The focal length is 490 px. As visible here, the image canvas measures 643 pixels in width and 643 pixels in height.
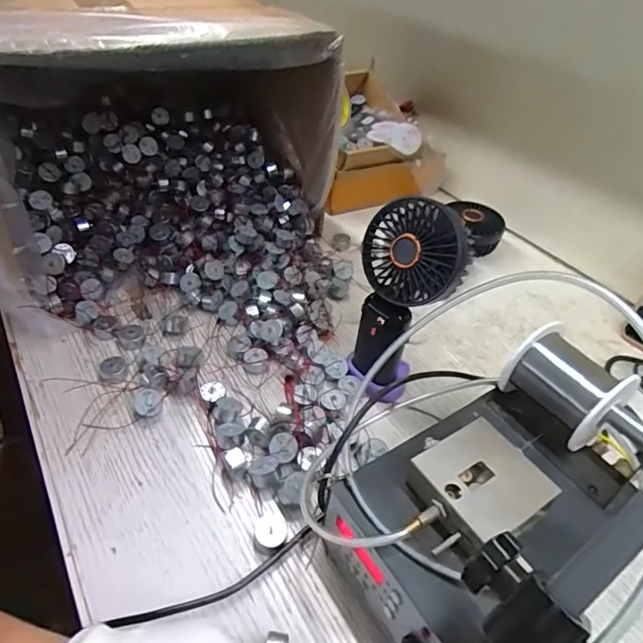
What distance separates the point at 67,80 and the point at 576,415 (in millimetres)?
460

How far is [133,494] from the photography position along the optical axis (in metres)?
0.379

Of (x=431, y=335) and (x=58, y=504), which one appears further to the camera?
(x=431, y=335)

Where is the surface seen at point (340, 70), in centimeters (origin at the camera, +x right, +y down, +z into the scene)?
(2.0, -26.3, 50.0)

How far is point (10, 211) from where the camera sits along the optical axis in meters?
0.398

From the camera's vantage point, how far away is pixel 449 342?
537 millimetres

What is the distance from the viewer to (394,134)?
26.76 inches

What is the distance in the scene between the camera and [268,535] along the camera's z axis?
0.357 meters

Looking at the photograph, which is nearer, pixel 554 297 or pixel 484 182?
pixel 554 297

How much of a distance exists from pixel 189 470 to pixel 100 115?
16.42 inches

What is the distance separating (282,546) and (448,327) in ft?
0.996

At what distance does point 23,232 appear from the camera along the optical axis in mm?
423

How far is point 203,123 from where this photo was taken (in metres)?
0.636

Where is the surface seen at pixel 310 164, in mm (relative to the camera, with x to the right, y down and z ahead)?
(-13, -188, 576)

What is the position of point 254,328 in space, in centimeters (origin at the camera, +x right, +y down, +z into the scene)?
(-6.9, 0.7, 50.4)

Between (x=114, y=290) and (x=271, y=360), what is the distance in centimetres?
18.9

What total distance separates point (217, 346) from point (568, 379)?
31.0 centimetres

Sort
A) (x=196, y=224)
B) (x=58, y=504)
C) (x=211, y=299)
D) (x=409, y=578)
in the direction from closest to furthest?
(x=409, y=578) < (x=58, y=504) < (x=211, y=299) < (x=196, y=224)

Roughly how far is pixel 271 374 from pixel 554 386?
0.243m

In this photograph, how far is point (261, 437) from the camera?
41.3 centimetres

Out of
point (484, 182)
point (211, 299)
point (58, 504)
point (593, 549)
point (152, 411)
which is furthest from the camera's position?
point (484, 182)

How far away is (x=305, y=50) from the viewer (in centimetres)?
46.7

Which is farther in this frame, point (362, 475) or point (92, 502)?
point (92, 502)
